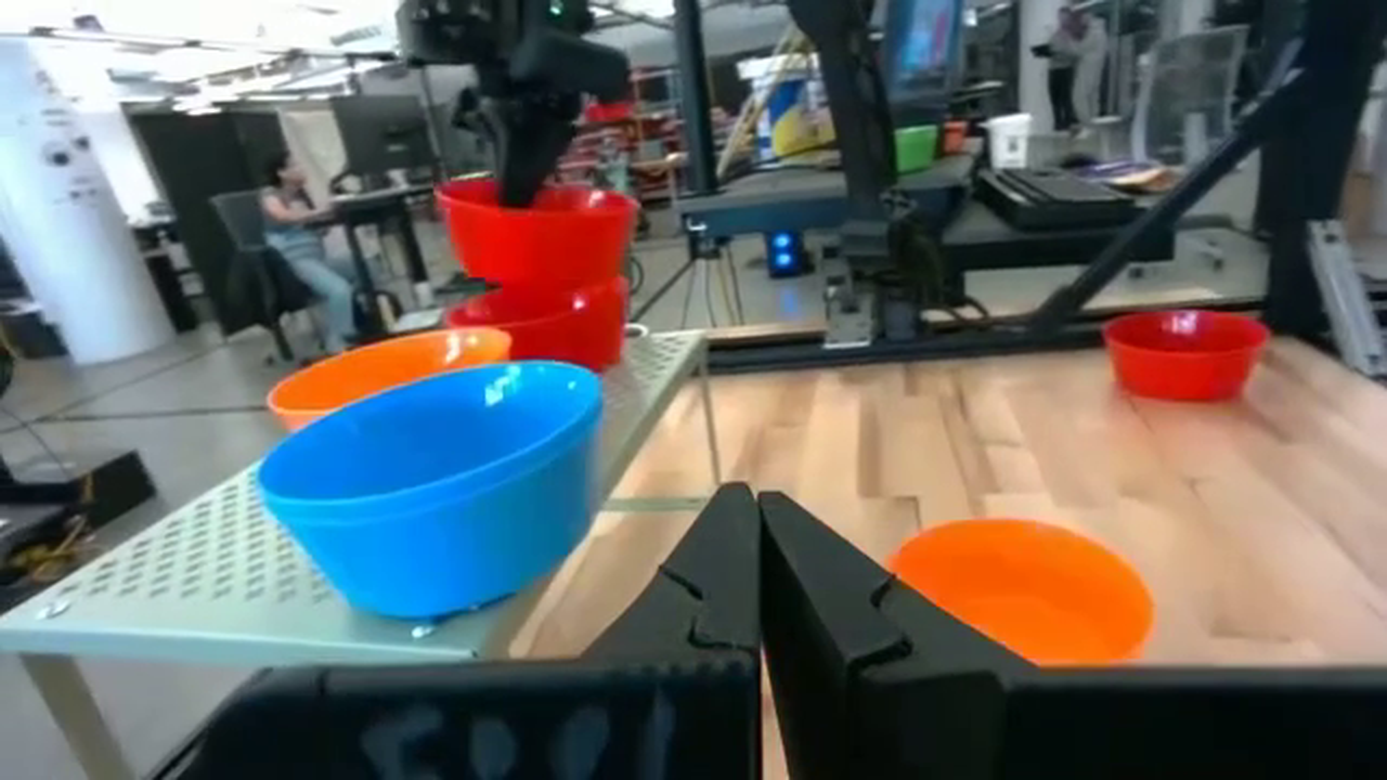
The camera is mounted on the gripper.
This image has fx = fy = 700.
the blue bowl @ (430, 488) est. width - 10cm.
nearest pick (the orange mini bowl @ (397, 360), the blue bowl @ (430, 488)) - The blue bowl.
Euclidean distance the red bowl @ (1158, 356) to the blue bowl @ (430, 488) - 68cm.
